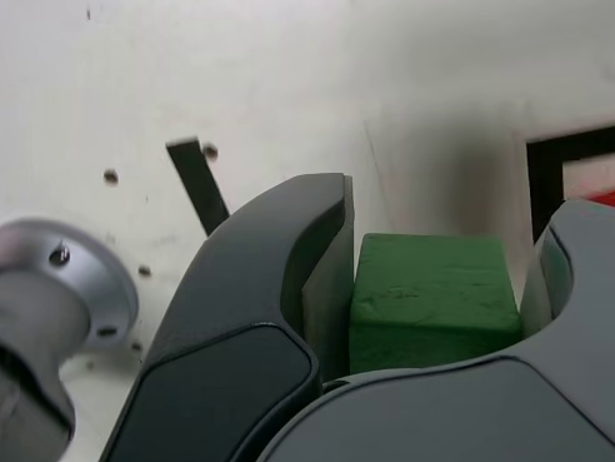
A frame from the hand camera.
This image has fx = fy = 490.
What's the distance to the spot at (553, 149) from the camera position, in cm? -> Close to 23.9 cm.
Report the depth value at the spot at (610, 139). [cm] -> 23.2 cm or so.
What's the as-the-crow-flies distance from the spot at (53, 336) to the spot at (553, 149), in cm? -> Best guess: 28.8 cm.
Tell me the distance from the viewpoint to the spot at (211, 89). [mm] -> It's about 250 mm away.
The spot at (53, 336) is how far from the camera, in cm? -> It's 28.1 cm away.
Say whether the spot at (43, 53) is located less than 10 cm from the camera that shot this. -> Nope
